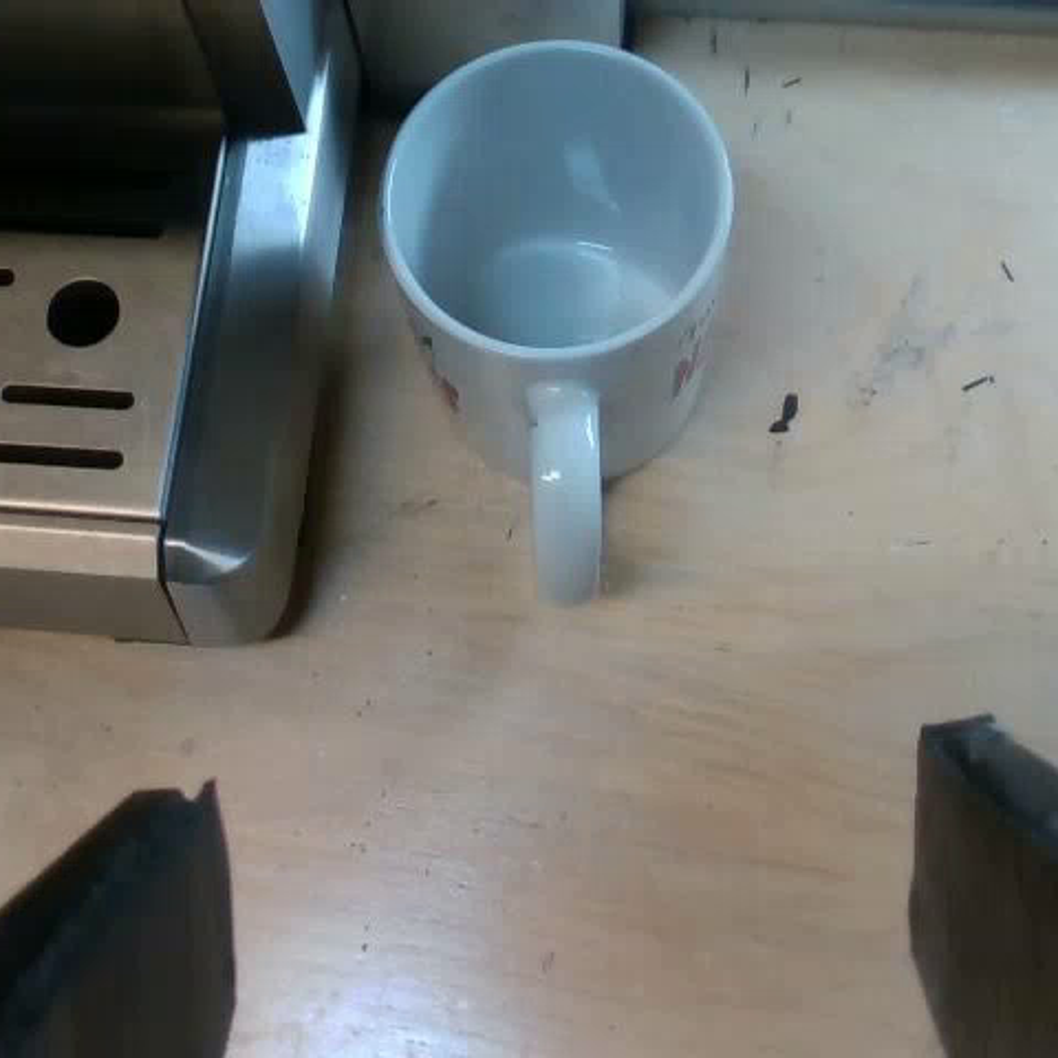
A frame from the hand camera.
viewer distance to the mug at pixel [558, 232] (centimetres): 39
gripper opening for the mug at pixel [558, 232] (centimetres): 8
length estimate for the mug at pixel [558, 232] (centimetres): 12
